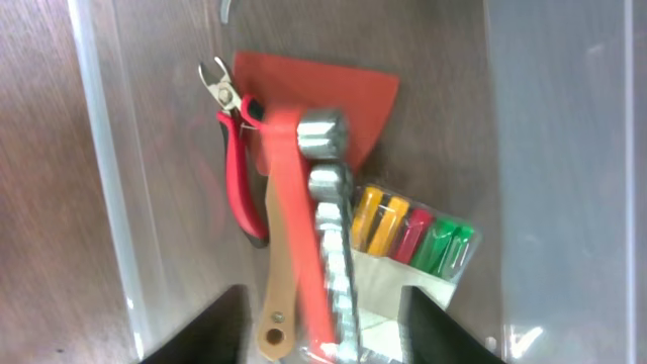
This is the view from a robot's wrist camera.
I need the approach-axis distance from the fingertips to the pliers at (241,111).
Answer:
Approx. 0.111 m.
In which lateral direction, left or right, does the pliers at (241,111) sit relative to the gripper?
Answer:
Left.
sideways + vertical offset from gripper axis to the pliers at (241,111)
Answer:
Left: 0.045 m, then up: 0.030 m.
